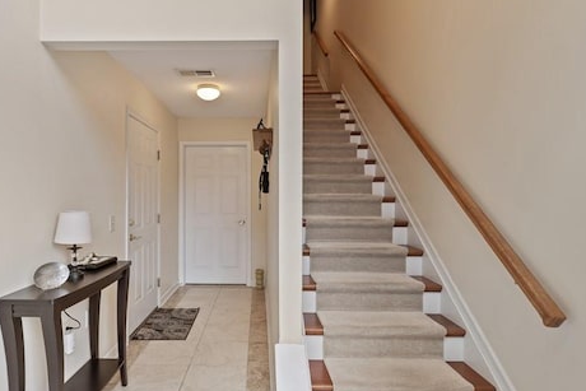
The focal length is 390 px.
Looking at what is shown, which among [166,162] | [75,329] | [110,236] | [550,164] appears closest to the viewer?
[550,164]

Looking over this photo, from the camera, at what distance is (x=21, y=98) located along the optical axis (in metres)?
1.76

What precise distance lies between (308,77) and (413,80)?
361cm

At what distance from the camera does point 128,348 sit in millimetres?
3112

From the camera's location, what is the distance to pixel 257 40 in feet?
6.62

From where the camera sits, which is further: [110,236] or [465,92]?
[110,236]

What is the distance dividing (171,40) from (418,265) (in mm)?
2069

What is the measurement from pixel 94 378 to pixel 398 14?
3373mm

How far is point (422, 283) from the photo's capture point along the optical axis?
2.47 meters

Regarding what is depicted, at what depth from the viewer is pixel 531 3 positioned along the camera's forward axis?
167 centimetres

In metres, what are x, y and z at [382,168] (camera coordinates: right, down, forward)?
(0.75, -0.23, 3.43)

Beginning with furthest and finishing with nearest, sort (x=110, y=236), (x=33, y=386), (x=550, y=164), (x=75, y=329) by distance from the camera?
(x=110, y=236), (x=75, y=329), (x=33, y=386), (x=550, y=164)

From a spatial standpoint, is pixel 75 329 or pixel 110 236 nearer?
pixel 75 329

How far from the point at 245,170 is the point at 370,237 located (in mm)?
2647

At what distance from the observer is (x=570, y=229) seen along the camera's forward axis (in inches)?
57.7

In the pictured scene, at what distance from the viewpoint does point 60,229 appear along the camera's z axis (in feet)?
6.59

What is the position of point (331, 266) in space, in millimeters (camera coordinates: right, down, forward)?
(250, 479, 2656)

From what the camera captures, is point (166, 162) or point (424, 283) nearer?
point (424, 283)

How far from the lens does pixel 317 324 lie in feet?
7.20

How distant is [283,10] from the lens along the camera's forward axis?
203 cm

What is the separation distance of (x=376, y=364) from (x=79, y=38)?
2307 millimetres

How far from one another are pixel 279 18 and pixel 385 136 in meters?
1.66

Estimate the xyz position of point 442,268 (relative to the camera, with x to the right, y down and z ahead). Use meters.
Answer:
(0.88, 0.44, 2.45)
